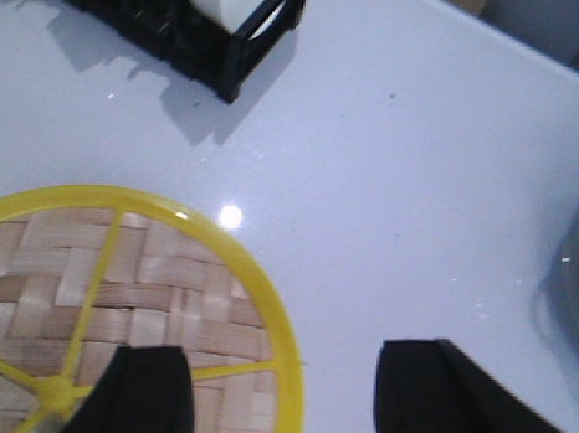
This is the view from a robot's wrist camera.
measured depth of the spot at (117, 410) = 9 cm
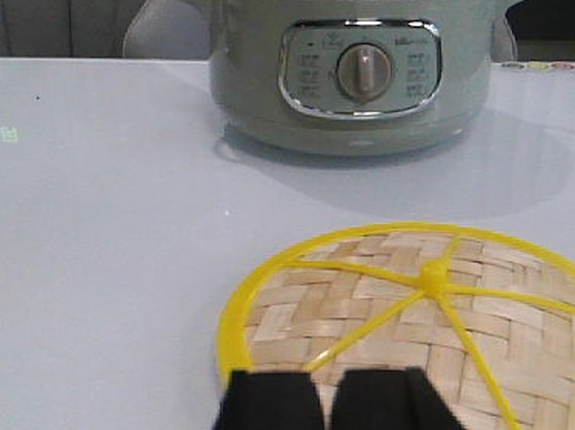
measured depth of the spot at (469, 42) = 59 cm
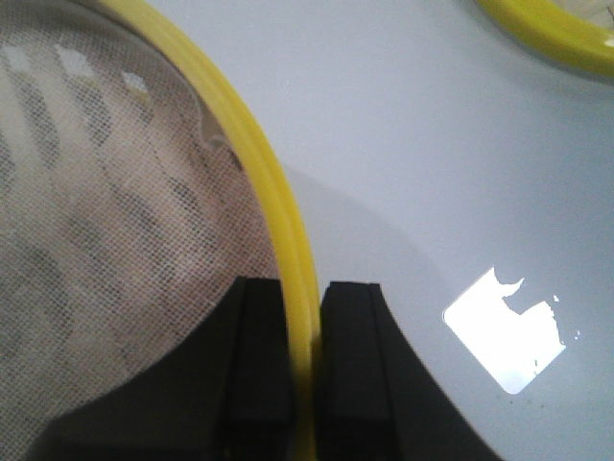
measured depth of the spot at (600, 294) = 24 cm
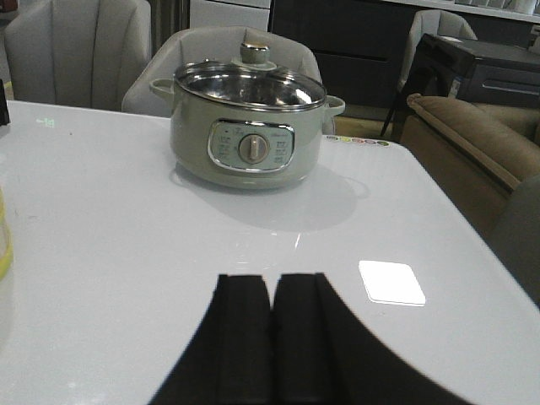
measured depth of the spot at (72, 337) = 37 cm
